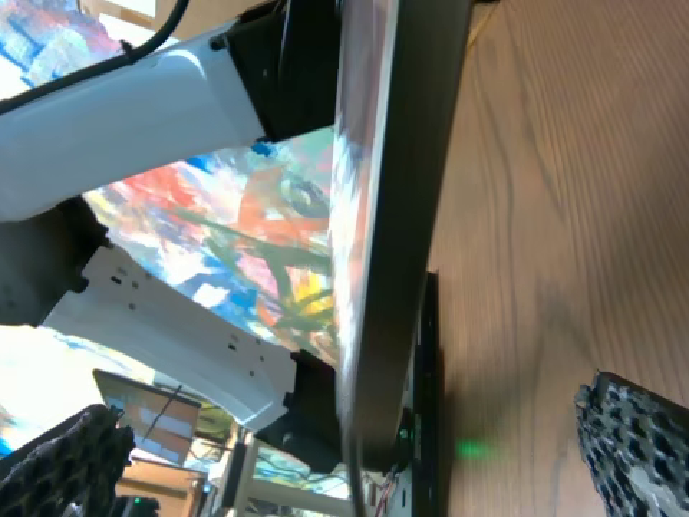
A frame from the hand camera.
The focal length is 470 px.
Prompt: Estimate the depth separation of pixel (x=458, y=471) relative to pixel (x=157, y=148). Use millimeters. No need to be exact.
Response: About 148 millimeters

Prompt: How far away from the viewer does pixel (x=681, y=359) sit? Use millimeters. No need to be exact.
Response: About 247 millimeters

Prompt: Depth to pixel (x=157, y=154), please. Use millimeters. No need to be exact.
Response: About 261 millimeters

